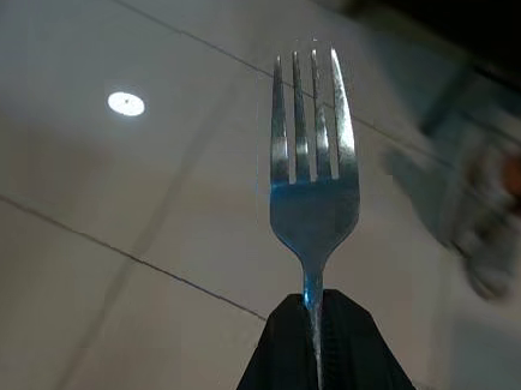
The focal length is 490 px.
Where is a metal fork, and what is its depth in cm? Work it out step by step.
Pixel: (312, 210)
Edge pixels: (273, 228), (352, 228)
Size in pixels = 352 − 273 = 79 px
Real size ≈ 2.0 cm
Distance = focal length × real size / size in pixels = 490 × 2.0 / 79 = 12.4 cm
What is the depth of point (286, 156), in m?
0.134
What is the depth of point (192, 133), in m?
1.013
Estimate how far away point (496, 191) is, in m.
0.942
